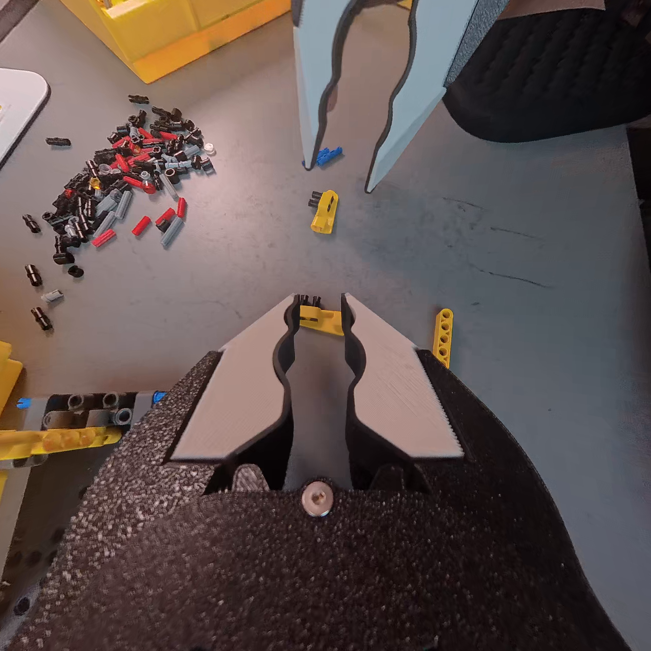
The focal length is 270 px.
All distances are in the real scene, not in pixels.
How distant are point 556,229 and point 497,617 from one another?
0.24 meters

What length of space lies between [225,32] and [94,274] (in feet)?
0.84

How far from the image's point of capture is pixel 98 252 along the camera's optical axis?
0.19 meters

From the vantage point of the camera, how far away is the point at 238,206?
0.21 metres

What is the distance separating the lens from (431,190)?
0.21 m

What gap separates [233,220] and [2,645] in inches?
9.17

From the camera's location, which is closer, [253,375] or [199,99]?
[253,375]

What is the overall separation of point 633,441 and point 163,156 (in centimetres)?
36.4

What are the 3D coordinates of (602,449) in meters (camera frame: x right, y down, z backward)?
(0.154, 0.068, -0.151)

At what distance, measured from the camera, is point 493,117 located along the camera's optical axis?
213 millimetres

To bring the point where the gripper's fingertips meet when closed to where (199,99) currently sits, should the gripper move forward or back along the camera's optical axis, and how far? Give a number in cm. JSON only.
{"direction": "forward", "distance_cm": 9.0}

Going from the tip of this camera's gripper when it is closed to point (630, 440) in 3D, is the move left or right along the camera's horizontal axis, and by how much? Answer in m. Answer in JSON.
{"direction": "right", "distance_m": 0.170}

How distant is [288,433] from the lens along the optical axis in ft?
0.23

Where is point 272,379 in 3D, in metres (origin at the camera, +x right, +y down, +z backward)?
(-0.016, 0.017, -0.084)

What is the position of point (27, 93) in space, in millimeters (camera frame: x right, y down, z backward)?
(-261, -203, -240)

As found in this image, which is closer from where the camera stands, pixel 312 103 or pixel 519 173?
pixel 312 103

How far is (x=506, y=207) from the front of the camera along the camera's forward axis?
204 millimetres

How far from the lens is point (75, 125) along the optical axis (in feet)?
0.76

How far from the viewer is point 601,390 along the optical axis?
0.529 ft

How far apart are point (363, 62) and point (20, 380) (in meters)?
0.37

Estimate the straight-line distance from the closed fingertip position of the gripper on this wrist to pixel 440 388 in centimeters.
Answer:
8.6

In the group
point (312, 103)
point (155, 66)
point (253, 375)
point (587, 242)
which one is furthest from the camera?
point (155, 66)

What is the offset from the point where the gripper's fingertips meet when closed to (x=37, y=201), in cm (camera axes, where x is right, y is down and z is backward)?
(-21.9, -8.0, -5.5)

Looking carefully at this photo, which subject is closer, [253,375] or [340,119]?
[253,375]

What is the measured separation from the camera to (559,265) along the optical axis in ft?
0.62

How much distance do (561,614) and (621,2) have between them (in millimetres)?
1258

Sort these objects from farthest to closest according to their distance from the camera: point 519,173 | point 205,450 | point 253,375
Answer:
point 519,173, point 253,375, point 205,450
